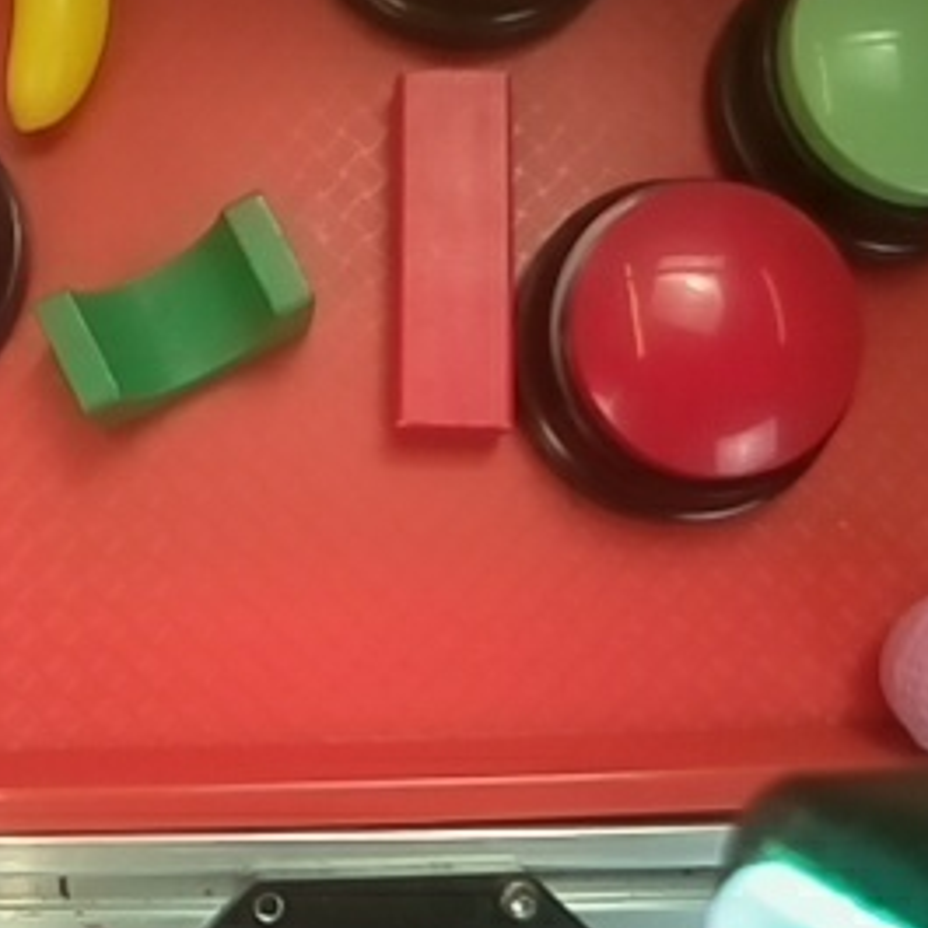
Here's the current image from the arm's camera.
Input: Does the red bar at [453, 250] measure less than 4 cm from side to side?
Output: Yep.
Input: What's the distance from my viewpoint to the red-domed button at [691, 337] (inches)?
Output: 10.6 in.
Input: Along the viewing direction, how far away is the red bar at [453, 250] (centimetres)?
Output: 28.7 cm.
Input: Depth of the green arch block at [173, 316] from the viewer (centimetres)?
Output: 28.8 cm.
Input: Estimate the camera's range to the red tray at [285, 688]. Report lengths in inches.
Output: 11.5 in.
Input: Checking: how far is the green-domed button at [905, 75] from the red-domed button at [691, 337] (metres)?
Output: 0.085 m.
